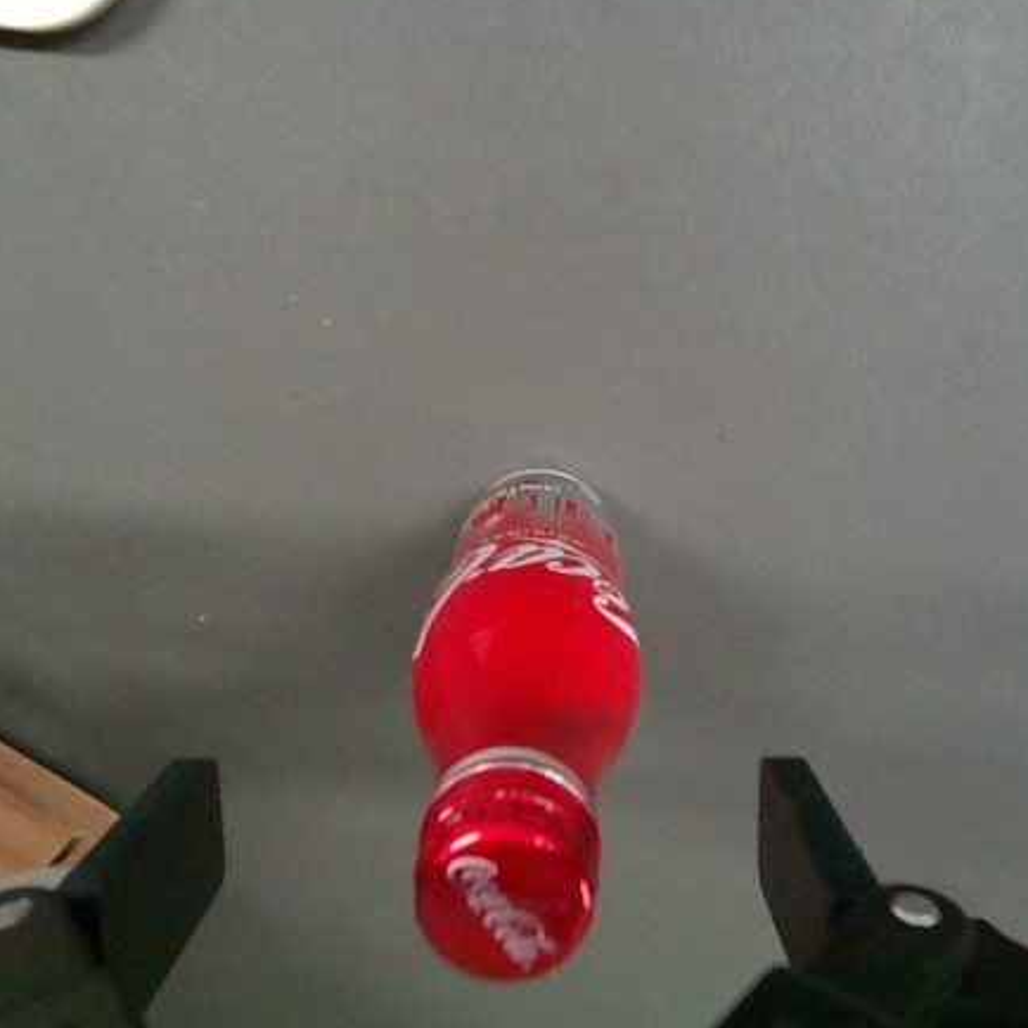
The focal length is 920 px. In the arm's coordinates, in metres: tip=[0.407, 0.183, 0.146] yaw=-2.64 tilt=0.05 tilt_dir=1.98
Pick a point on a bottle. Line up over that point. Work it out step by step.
Bottle: pixel (527, 676)
Where the gripper would land: (479, 776)
Gap right in the picture ≈ 0.008 m
Gap up in the picture ≈ 0.010 m
Picture right, in the arm's axes = (cos(yaw), sin(yaw)) = (cos(-2.64), sin(-2.64)) = (-0.877, -0.481)
Picture up, in the arm's axes = (-sin(yaw), cos(yaw)) = (0.481, -0.877)
Move = gap right * picture right + gap up * picture up = 0.008 * (-0.877, -0.481) + 0.010 * (0.481, -0.877) = (-0.002, -0.013) m
Goal = tip + move = (0.407, 0.183) + (-0.002, -0.013) = (0.405, 0.170) m
Length of the move = sqrt((-0.002)^2 + (-0.013)^2) = 0.013 m
Lined up before moving (within 0.02 m)? 0.013 < 0.02, so yes
